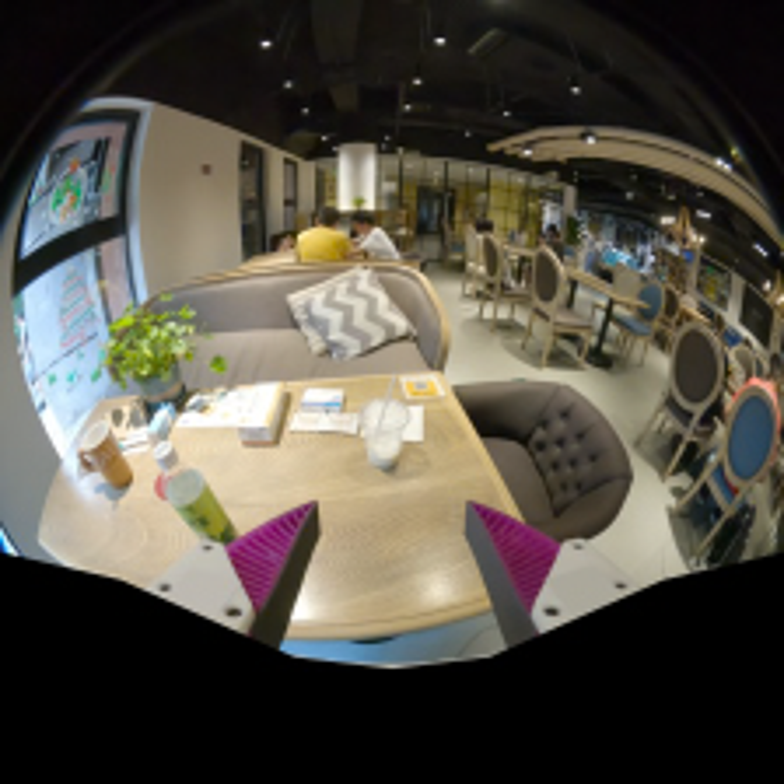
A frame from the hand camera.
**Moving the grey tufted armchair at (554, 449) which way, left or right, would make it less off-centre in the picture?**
left

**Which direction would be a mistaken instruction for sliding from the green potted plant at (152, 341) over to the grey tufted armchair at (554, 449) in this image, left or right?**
left

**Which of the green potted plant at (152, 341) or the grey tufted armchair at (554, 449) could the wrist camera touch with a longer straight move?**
the grey tufted armchair

